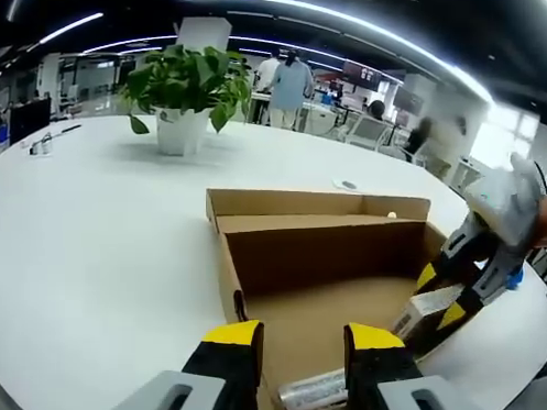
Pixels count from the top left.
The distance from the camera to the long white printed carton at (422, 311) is 17.4 cm.
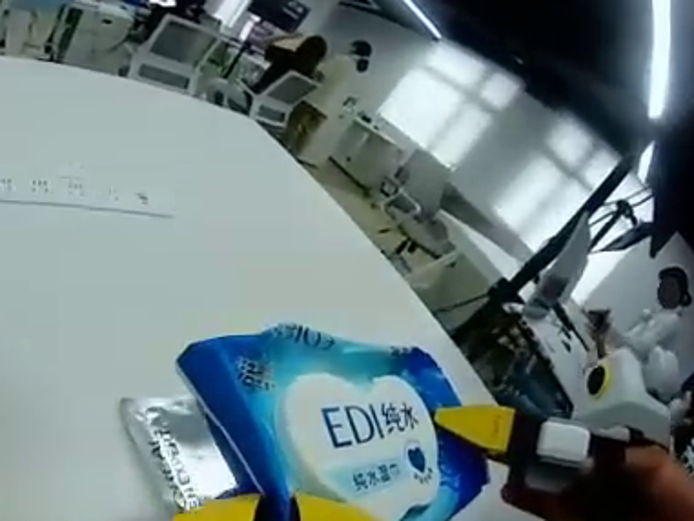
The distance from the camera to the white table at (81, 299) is 24.0 cm.
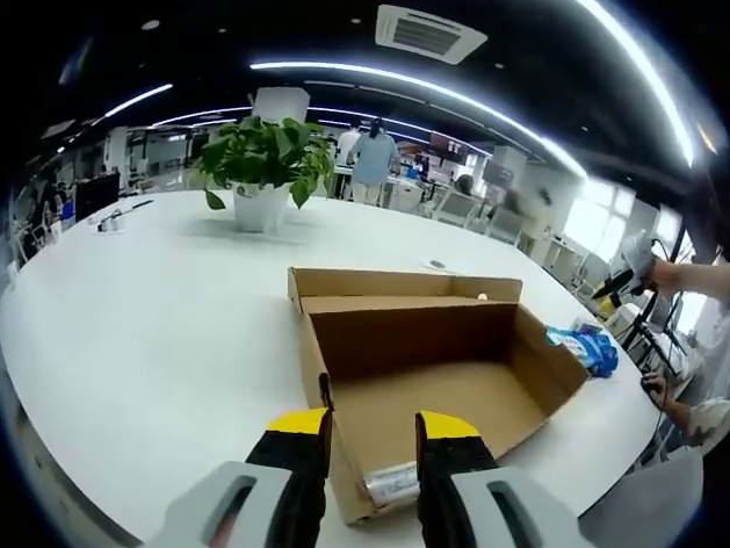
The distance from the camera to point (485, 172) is 295.3 cm.
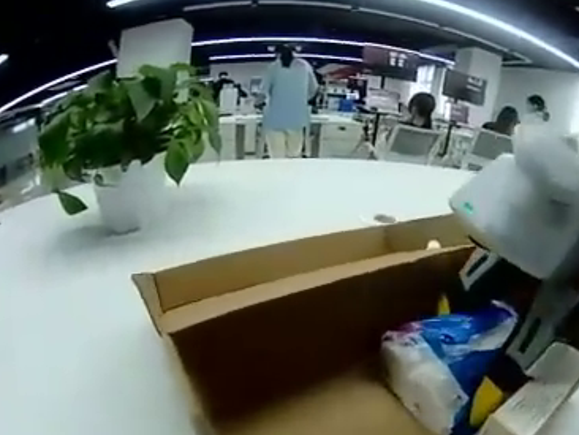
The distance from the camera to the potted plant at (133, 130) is 47.5 cm.
